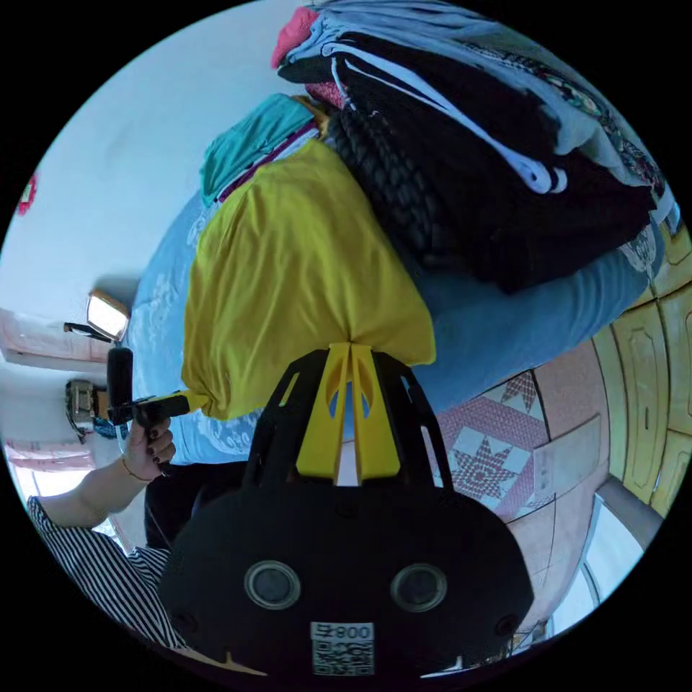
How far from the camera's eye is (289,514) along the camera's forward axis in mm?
42
